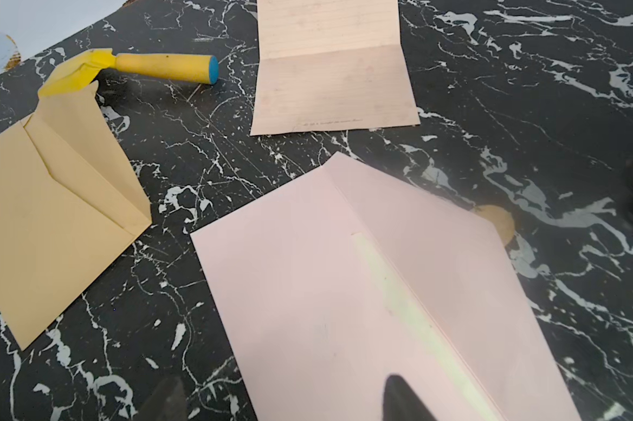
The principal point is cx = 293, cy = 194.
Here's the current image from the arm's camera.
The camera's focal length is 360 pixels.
In the camera frame (x right, y down, z forward), what are the coordinates of the cream envelope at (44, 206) if the origin is placed at the point where the gripper's fingertips meet? Use cm.
(-19.6, -3.8, 20.2)
